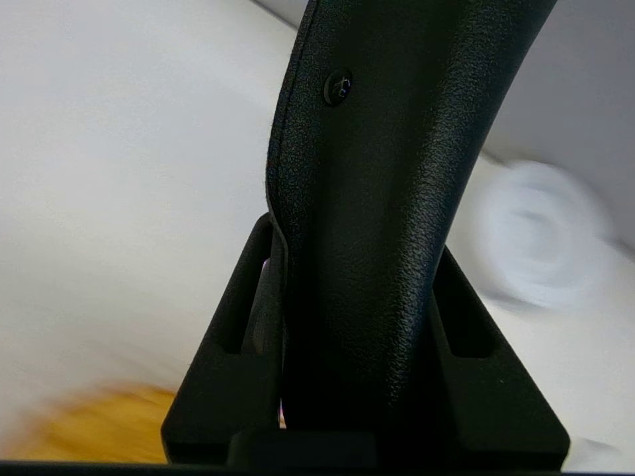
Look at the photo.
the surface at <568, 291> observed depth (cm): 36.7
the basket seen at <93, 423> z distance from camera (cm): 25.3
sensor-to-surface at <190, 272> distance (cm): 29.2
Distance (the basket seen at <93, 423>, the surface at <190, 272>) (cm): 10.9
